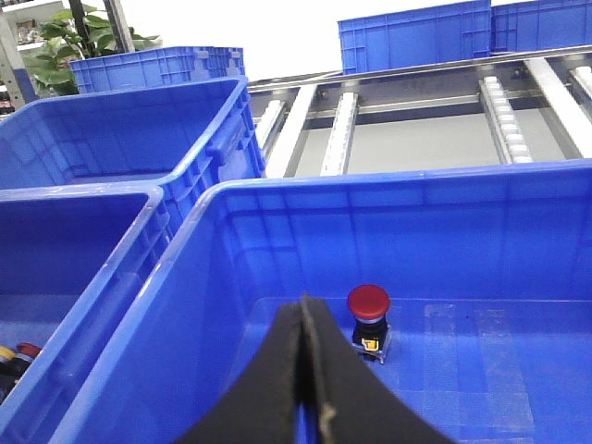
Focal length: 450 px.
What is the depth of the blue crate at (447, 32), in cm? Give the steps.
Physical span ≈ 37.9 cm
Opposite edges: (341, 46), (490, 27)
Apparent span = sqrt((490 - 341)^2 + (46 - 27)^2) = 150 px
Distance = focal length * physical span / apparent span = 450 * 37.9 / 150 = 113.7 cm
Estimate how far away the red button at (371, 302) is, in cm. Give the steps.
Physical span ≈ 3.6 cm
Opposite edges: (348, 302), (388, 302)
Apparent span = 388 - 348 = 40 px
Distance = focal length * physical span / apparent span = 450 * 3.6 / 40 = 40.5 cm
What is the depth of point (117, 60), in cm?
141.7
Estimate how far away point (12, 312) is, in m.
0.585
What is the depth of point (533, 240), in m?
0.413
